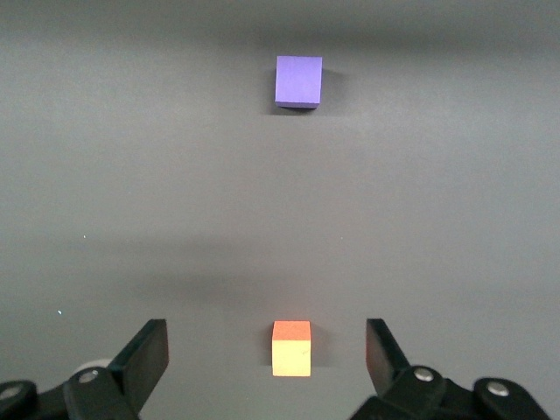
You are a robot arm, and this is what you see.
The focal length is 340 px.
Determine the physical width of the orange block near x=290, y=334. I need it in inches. Probably around 2.3 in.
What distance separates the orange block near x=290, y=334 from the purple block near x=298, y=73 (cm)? I'd say 39.0 cm.
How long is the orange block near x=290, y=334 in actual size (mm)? around 82 mm
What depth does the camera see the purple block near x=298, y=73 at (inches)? Approximately 17.8 in.
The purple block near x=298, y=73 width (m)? Around 0.059 m, I'd say.
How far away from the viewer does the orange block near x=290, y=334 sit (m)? It's about 0.537 m away.
